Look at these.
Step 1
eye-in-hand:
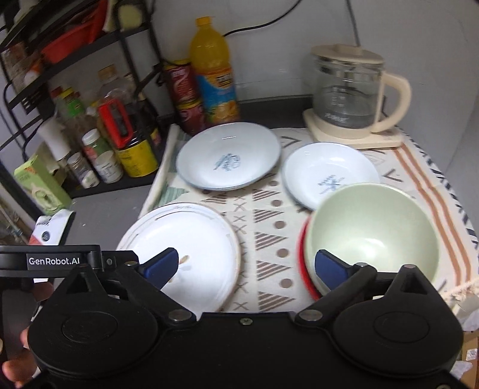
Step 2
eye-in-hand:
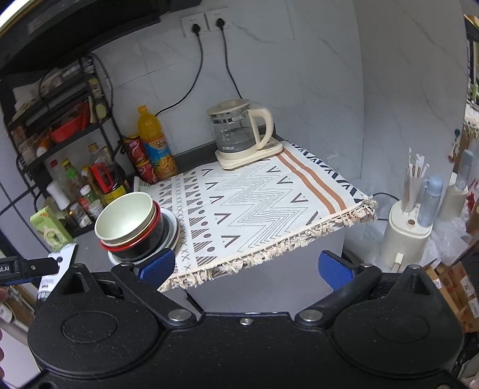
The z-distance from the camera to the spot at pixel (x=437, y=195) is 0.52 meters.
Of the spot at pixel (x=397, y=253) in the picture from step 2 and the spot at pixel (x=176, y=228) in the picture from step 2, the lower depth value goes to the spot at pixel (x=176, y=228) in the picture from step 2.
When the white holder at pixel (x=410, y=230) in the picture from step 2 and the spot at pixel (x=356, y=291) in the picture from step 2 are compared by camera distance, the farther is the white holder at pixel (x=410, y=230) in the picture from step 2.
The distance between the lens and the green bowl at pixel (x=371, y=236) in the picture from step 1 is 0.25 meters.
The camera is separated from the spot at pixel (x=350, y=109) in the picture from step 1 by 0.36 meters.
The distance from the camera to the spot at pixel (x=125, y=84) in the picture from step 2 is 0.60 meters.
